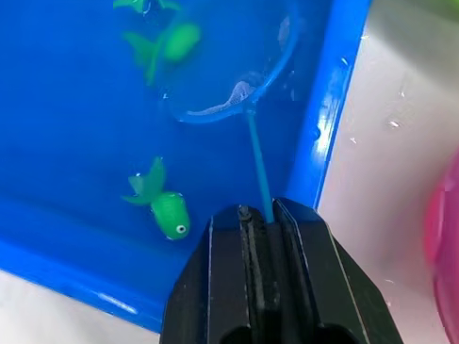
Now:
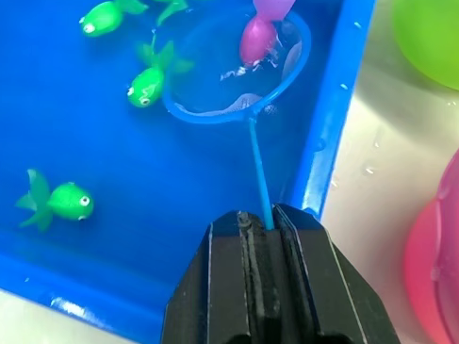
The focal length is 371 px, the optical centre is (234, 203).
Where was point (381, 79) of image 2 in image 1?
[411, 15]
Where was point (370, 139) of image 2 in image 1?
[395, 89]
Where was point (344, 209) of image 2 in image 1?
[364, 168]
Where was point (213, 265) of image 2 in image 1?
on the gripper
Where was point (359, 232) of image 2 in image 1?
[379, 192]
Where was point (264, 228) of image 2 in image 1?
on the gripper
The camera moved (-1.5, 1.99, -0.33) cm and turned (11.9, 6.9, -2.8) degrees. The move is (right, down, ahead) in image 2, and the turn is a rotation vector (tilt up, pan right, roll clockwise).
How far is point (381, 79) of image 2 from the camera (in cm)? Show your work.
Same point in image 1: (411, 15)
Lens distortion: small
Corrected for the turn = (411, 15) rotated by (-11.9, -6.9, 2.8) degrees = (354, 117)
Disparity in y = 117 - 79 = 38 px
Pixels from centre = 117 - 203 = -86 px
Depth = (focal length × move down - pixels from centre × move ahead) / disparity = (371 × 1.99 - (-86) × (-0.33)) / 38 = (738.29 - 28.38) / 38 = 709.91 / 38 = 18.7 cm
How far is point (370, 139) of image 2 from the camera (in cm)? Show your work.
Same point in image 1: (395, 89)
Lens distortion: small
Corrected for the turn = (395, 89) rotated by (-11.9, -6.9, 2.8) degrees = (342, 179)
Disparity in y = 179 - 139 = 40 px
Pixels from centre = 179 - 203 = -24 px
Depth = (focal length × move down - pixels from centre × move ahead) / disparity = (371 × 1.99 - (-24) × (-0.33)) / 40 = (738.29 - 7.92) / 40 = 730.37 / 40 = 18.3 cm
